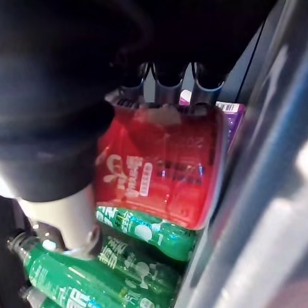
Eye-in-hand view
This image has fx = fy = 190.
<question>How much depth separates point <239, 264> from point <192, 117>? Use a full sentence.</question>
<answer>From the camera, point <192, 117> is more distant than point <239, 264> by 1.4 in.</answer>
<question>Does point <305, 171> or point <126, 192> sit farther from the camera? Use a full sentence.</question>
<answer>Of point <305, 171> and point <126, 192>, the more distant from the viewpoint is point <126, 192>.</answer>
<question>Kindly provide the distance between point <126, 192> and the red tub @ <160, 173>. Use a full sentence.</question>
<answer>The vector from point <126, 192> to the red tub @ <160, 173> has a length of 0.7 in.</answer>
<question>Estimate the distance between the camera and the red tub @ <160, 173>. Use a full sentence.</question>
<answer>The estimated depth of the red tub @ <160, 173> from the camera is 3.6 in.</answer>
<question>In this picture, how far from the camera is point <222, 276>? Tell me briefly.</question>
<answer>The range from the camera to point <222, 276> is 2.9 in.</answer>
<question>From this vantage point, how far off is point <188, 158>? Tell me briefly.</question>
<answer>Point <188, 158> appears at a camera distance of 3.7 in.</answer>
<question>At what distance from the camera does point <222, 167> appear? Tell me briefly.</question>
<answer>The range from the camera to point <222, 167> is 3.7 in.</answer>
